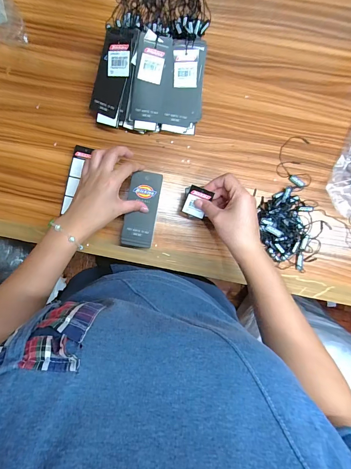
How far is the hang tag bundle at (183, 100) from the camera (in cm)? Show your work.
Endpoints: (196, 39), (181, 134)
Physical span ~ 15.1 cm
Apparent span = sqrt((196 - 181)**2 + (134 - 39)**2) = 96 px
Focal length ~ 280 px
Depth = focal length * physical span / apparent span = 280 * 15.1 / 96 = 44.0 cm
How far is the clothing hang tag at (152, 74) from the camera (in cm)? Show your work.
Endpoints: (155, 34), (142, 130)
Physical span ~ 14.9 cm
Apparent span = sqrt((155 - 142)**2 + (130 - 34)**2) = 97 px
Depth = focal length * physical span / apparent span = 280 * 14.9 / 97 = 43.0 cm
